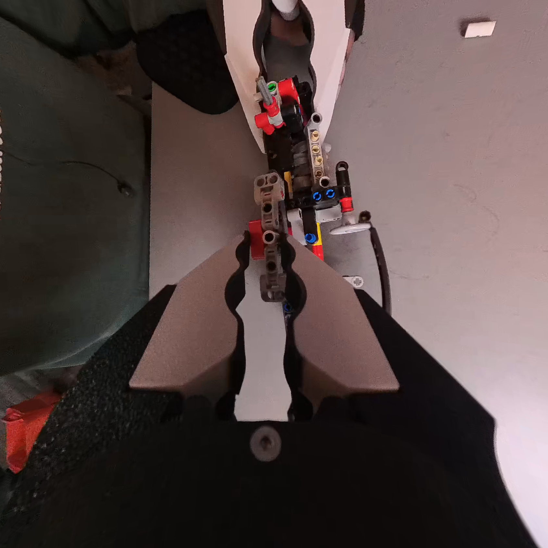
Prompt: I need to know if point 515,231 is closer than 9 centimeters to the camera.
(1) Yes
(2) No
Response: 2

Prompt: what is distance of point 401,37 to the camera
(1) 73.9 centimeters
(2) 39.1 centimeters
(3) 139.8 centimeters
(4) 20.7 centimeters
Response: 4

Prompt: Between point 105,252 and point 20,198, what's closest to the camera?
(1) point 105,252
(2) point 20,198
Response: 2

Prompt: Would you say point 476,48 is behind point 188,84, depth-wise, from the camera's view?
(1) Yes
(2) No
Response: 2

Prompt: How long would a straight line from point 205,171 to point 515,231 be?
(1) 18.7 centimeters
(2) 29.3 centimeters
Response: 2

